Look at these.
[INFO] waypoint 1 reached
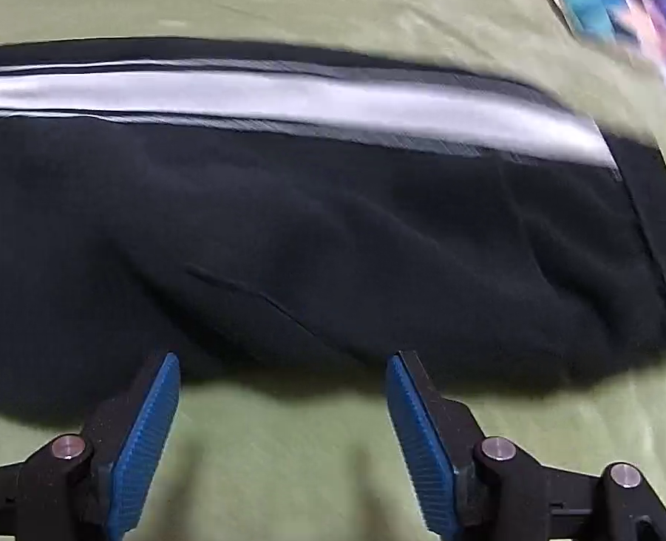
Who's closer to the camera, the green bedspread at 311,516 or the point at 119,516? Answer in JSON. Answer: {"value": "point at 119,516"}
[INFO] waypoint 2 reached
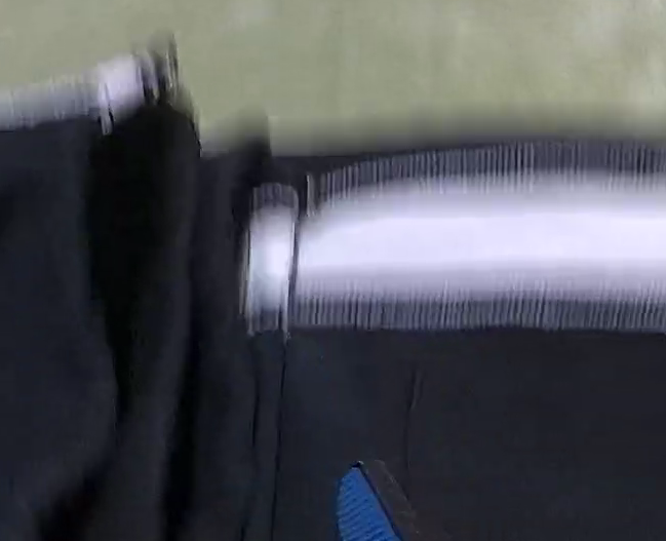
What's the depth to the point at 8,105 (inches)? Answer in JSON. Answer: {"value_in": 13.3}
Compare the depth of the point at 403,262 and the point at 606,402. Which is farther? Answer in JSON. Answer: {"value": "point at 403,262"}
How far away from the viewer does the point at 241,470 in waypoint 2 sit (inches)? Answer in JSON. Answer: {"value_in": 5.9}
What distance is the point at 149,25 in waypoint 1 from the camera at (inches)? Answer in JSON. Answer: {"value_in": 16.4}
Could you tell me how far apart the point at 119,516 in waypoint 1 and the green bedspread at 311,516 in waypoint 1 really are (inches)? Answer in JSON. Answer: {"value_in": 4.0}
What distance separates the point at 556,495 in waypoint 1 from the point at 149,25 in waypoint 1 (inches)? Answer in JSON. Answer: {"value_in": 20.6}
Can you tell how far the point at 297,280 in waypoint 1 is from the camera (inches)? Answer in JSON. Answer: {"value_in": 7.2}
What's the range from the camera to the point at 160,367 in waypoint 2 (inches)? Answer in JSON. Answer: {"value_in": 6.1}
